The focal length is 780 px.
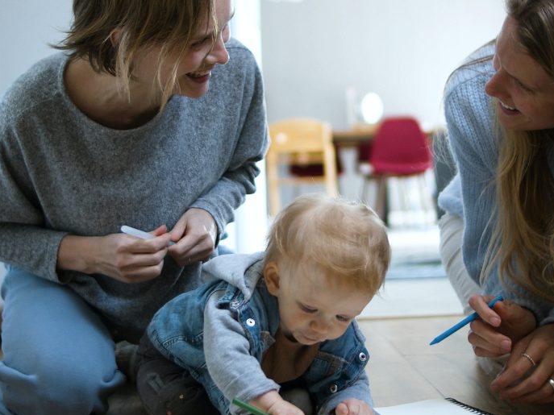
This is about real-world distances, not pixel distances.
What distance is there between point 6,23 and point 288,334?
1.38 m

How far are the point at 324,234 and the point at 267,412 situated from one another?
25 centimetres

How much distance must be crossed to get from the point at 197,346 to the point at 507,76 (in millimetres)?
617

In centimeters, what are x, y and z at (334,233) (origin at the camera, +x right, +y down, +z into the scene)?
(8, 3, 105)

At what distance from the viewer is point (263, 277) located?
1.16m

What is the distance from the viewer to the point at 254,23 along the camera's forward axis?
279 cm

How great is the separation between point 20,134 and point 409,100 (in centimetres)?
602

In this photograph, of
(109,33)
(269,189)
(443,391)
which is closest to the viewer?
(109,33)

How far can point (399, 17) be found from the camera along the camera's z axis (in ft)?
23.3

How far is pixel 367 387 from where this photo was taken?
1.21 meters

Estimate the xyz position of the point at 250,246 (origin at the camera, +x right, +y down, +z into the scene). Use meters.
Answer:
(-0.09, 0.13, 2.57)

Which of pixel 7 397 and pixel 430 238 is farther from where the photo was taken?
pixel 430 238

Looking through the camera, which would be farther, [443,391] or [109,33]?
[443,391]

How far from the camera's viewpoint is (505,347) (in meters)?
1.20

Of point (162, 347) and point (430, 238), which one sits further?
point (430, 238)

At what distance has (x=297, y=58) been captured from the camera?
7.12 metres

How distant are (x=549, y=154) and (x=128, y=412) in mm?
837

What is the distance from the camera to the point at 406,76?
279 inches

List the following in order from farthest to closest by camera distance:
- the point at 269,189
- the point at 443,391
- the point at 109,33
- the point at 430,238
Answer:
the point at 269,189 → the point at 430,238 → the point at 443,391 → the point at 109,33

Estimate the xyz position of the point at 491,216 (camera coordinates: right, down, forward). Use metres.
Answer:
(0.37, 0.02, 1.35)

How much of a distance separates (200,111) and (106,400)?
0.53 metres

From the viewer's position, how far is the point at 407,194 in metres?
7.26

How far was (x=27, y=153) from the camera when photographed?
1335 millimetres
